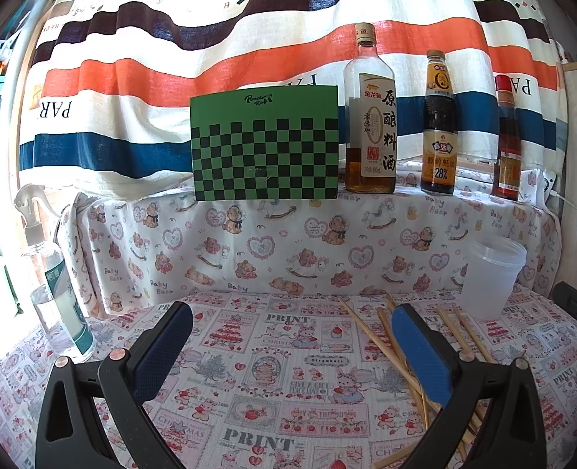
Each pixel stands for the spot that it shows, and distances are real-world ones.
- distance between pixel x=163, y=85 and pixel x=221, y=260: 30.3 cm
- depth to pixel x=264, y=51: 27.9 cm
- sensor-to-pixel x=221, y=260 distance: 32.1 cm
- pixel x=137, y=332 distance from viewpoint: 25.1 cm
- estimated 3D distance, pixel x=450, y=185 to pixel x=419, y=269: 14.0 cm
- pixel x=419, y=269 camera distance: 30.9 cm
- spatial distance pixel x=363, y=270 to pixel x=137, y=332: 32.4 cm
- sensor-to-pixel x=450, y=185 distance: 29.9 cm
